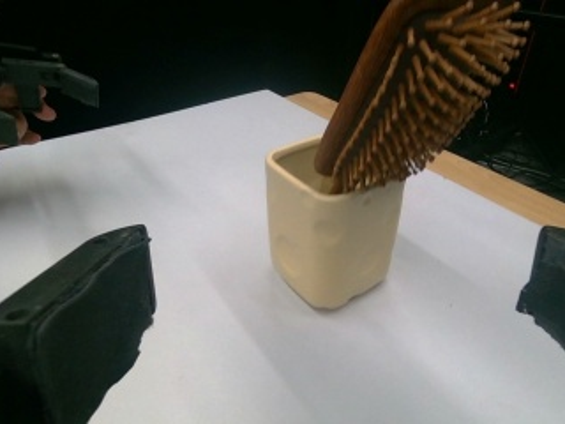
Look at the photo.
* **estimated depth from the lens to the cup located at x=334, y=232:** 247 millimeters.
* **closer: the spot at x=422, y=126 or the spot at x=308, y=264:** The spot at x=422, y=126.
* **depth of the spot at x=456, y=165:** 507 millimeters.
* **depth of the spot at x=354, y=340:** 277 millimeters.
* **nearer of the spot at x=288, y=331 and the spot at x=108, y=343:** The spot at x=108, y=343.
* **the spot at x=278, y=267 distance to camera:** 321 millimeters.
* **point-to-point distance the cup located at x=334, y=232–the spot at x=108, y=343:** 186 millimeters.
